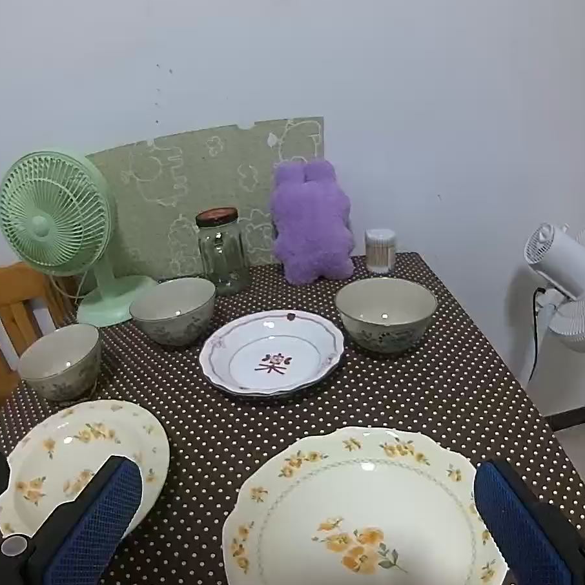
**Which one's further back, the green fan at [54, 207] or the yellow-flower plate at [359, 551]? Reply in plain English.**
The green fan lies farther out.

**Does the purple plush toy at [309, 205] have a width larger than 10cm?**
yes

